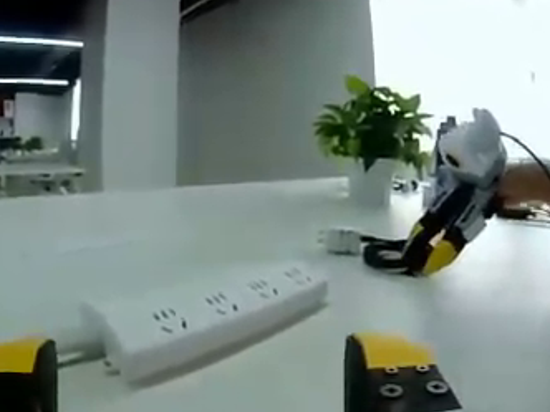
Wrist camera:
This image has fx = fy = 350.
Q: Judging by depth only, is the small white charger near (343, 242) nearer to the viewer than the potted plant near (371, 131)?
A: Yes.
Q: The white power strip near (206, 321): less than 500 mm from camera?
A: Yes.
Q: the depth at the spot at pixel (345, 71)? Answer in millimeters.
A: Around 2559 mm.
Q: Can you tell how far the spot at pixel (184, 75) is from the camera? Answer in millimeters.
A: Around 3745 mm.
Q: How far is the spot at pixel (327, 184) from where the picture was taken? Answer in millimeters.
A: Around 1423 mm.
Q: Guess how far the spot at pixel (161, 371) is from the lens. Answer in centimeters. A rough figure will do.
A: Around 20 cm.
